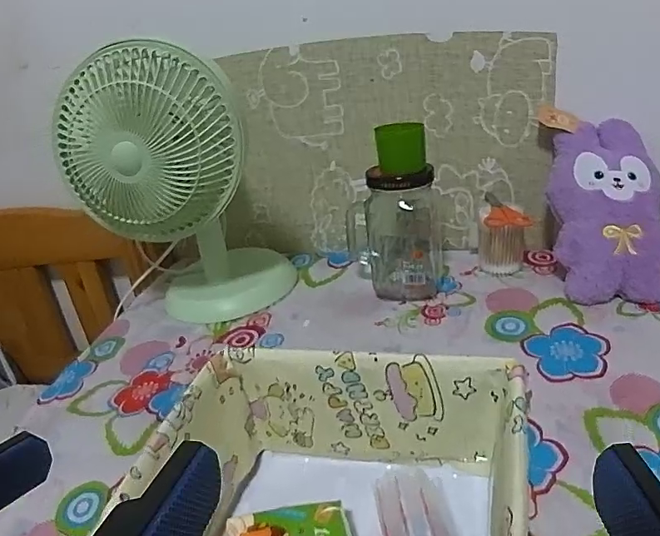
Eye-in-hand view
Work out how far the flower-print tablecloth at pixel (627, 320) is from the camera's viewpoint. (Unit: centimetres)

About 45.0 centimetres.

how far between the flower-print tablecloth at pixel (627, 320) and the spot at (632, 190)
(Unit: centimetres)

About 14.2 centimetres.

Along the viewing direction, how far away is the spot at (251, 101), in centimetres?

About 64.7 centimetres.

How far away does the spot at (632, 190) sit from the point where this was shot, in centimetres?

About 47.2 centimetres.

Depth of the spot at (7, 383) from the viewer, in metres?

About 0.889 metres.

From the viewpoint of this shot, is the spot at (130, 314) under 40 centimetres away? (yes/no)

No.

